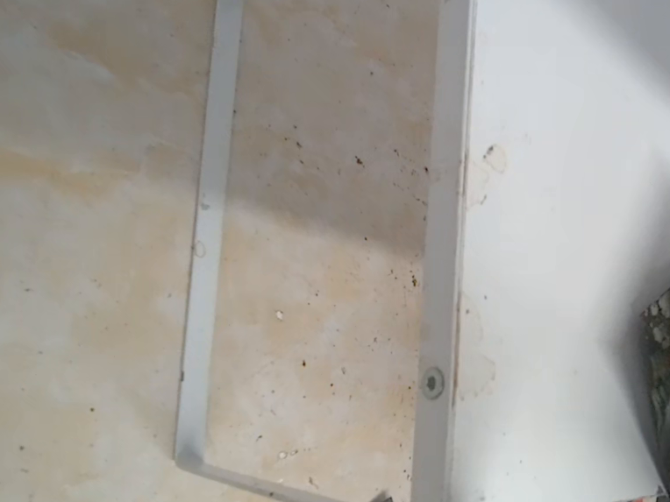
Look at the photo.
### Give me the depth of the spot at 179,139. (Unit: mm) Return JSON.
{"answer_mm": 284}

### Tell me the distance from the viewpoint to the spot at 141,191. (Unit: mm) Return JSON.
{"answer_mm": 273}

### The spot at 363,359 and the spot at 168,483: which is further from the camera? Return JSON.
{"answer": "spot at 363,359"}

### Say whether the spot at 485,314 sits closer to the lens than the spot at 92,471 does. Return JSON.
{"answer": true}

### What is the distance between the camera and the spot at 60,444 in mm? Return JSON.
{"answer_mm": 244}

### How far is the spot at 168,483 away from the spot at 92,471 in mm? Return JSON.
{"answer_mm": 30}

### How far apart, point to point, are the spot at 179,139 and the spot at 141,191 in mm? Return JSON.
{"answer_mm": 28}

